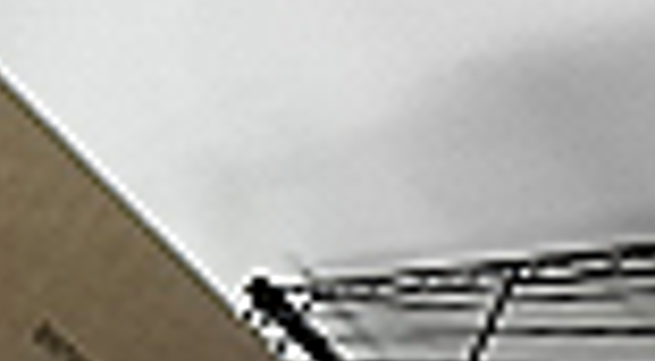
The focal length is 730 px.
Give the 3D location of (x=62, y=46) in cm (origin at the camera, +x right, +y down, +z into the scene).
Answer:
(-28.2, -14.4, 74.8)

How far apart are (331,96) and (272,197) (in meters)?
0.185

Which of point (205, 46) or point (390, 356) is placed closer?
point (205, 46)

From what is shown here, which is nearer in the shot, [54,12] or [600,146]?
[600,146]

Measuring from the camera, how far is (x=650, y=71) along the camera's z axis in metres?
0.437

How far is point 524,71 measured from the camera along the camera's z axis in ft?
1.581

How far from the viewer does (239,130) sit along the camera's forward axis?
0.694 metres

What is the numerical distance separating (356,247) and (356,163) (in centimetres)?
12.1

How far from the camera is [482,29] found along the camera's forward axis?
47.5 centimetres

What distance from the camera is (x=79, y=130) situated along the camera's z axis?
0.859 m

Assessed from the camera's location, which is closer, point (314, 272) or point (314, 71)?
point (314, 71)

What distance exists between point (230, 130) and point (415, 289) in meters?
0.231

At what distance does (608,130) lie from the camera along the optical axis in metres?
0.484

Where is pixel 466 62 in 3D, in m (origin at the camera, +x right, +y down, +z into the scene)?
(0.088, -0.078, 0.501)

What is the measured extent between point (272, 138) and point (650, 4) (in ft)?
1.144

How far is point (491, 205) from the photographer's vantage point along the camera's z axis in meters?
0.594

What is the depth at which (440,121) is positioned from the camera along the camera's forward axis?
0.555 metres

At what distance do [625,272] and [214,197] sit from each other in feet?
1.376

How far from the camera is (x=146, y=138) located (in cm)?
79.1

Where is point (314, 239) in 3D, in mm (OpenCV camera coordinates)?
(-15, 60, 765)

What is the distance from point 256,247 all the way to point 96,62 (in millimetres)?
274
